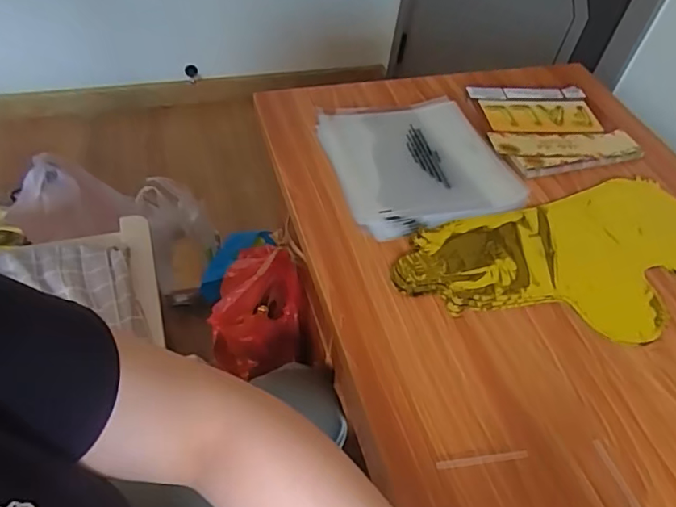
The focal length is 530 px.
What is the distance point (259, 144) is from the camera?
5.996 feet

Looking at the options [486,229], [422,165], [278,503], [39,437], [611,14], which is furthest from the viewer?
[611,14]

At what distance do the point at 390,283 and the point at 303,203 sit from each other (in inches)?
6.08

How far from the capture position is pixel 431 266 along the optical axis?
0.565m

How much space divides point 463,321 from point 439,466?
148 millimetres

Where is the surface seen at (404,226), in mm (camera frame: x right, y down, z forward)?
(75, -31, 596)

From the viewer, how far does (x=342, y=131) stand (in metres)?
0.733

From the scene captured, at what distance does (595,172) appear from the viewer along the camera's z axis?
70.9 centimetres

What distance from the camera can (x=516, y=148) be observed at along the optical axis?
692mm

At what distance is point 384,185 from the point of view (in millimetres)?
818

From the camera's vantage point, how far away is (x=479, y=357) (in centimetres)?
50.4

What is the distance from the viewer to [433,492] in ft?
1.371

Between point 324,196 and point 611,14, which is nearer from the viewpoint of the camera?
point 324,196

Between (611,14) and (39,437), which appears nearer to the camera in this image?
(39,437)

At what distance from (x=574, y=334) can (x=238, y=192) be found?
150.6 centimetres

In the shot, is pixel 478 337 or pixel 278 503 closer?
pixel 278 503

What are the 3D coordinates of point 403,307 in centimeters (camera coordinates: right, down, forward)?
(6.6, 5.4, 53.0)

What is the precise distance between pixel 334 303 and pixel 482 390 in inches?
6.33

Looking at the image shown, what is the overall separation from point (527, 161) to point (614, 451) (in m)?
0.371

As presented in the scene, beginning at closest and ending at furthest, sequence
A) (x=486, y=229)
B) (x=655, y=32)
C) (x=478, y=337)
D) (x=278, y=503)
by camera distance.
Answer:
(x=278, y=503) < (x=478, y=337) < (x=486, y=229) < (x=655, y=32)

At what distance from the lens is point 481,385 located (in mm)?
487

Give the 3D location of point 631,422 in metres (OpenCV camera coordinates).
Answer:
(0.262, 0.151, 0.471)

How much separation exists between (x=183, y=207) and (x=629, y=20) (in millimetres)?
1084
